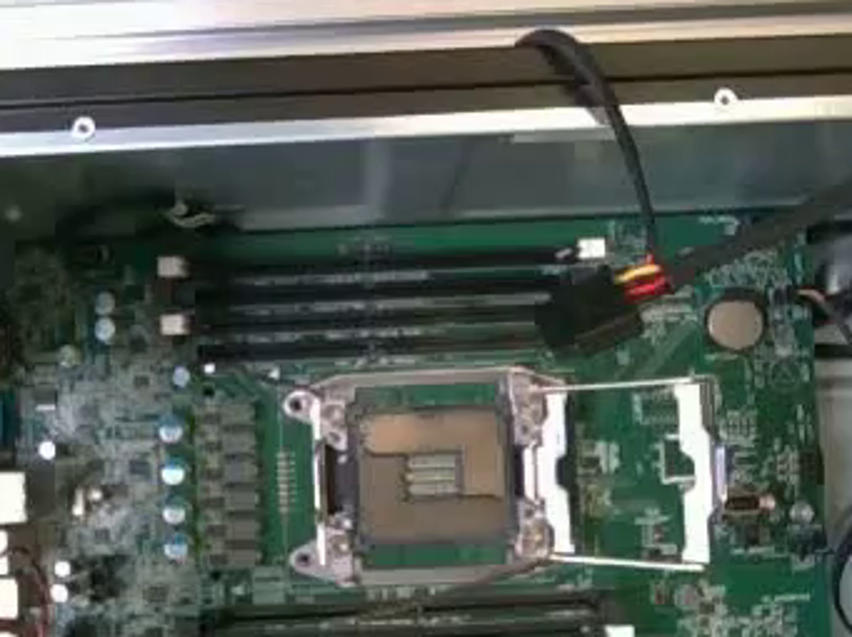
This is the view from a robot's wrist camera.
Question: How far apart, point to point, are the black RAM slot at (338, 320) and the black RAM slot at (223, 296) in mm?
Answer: 42

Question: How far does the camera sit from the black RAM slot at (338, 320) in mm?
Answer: 357

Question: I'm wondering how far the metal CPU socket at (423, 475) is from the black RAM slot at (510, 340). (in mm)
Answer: 58

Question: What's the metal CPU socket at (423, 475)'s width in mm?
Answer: 85

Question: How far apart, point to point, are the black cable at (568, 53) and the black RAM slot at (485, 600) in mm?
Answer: 209

